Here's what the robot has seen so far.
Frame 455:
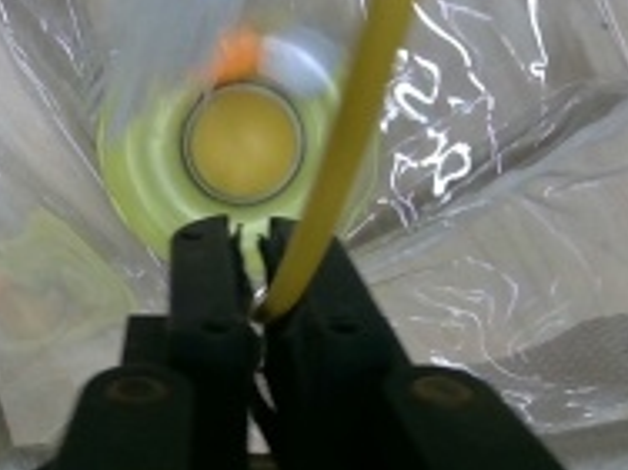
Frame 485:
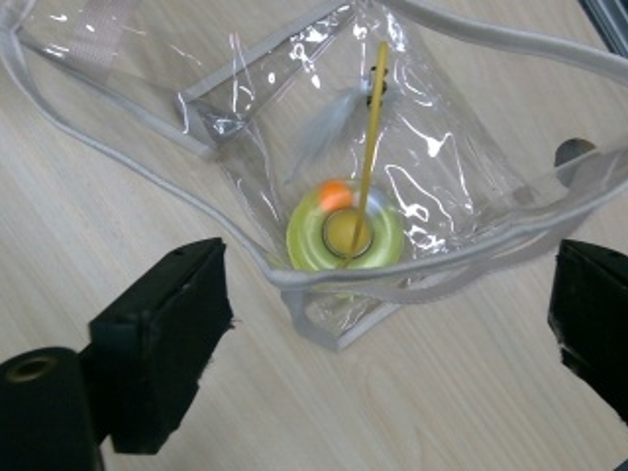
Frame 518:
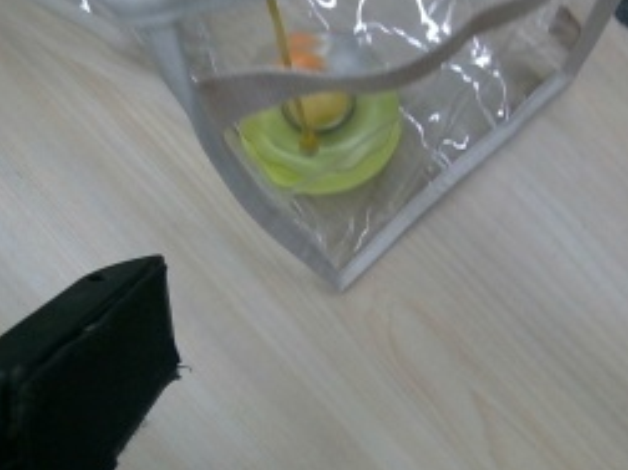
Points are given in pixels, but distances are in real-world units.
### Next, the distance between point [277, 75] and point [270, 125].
0.104 m.

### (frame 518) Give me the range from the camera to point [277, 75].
0.178 m.

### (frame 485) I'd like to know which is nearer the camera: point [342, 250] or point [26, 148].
Point [342, 250].

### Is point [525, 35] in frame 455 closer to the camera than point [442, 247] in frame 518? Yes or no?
Yes.

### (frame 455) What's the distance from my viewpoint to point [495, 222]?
0.302 m.

